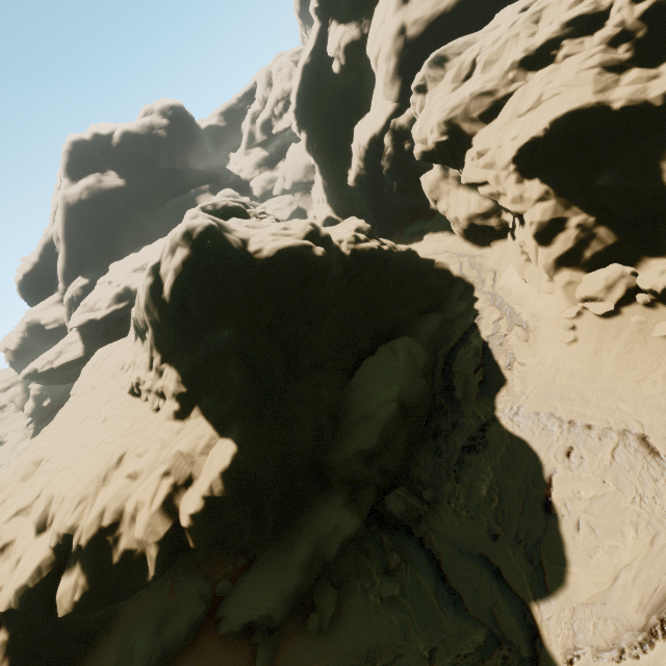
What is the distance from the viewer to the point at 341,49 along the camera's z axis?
30938 mm

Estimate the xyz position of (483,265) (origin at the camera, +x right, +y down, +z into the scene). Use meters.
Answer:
(10.05, -4.49, 22.27)

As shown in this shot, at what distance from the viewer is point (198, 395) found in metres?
11.8

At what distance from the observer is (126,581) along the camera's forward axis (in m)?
9.98

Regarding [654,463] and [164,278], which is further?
[164,278]

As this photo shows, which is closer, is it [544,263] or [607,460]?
[607,460]

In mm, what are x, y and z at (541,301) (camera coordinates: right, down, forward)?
(8924, -1357, 14242)

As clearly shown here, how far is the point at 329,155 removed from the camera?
38344mm

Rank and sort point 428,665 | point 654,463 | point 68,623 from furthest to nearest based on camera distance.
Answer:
point 68,623, point 654,463, point 428,665

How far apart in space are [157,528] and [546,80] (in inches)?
854

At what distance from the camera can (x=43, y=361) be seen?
43.4m

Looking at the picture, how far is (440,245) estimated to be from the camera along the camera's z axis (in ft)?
92.0

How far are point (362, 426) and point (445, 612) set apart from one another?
5831mm

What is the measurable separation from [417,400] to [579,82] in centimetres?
1350

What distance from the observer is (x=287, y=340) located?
13.4m

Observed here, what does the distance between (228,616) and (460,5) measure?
113 ft

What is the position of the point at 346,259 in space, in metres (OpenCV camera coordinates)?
(0.59, -3.30, 14.98)

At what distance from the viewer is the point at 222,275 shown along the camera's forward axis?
10.9m

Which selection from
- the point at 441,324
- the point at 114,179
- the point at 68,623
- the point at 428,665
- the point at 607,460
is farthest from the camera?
the point at 114,179

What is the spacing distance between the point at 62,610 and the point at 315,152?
4168 centimetres

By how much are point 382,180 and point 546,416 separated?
2913 centimetres

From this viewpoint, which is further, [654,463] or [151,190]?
[151,190]

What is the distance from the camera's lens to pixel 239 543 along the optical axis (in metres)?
10.0
